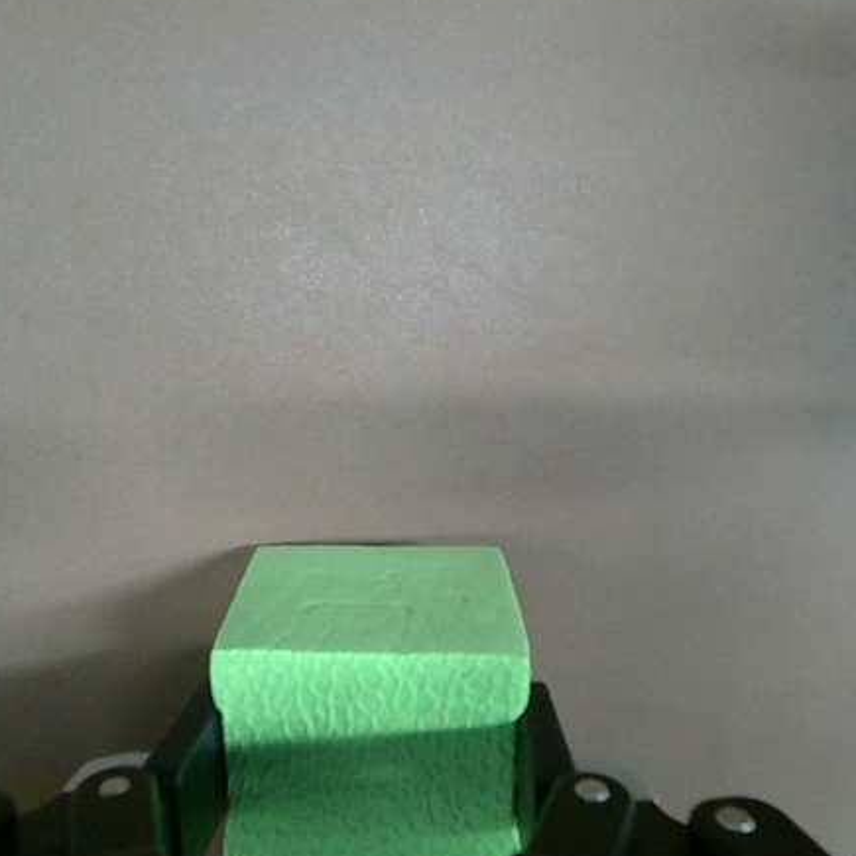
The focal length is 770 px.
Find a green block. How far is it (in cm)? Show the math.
Pixel: (370, 666)
Edges: (225, 731), (512, 731)
Apparent size = 512 - 225 = 287 px
Actual size ≈ 5.3 cm
Distance = focal length · actual size / apparent size = 770 · 5.3 / 287 = 14.2 cm
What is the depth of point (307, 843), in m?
0.14
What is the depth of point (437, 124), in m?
0.20
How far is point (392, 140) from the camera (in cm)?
19.7
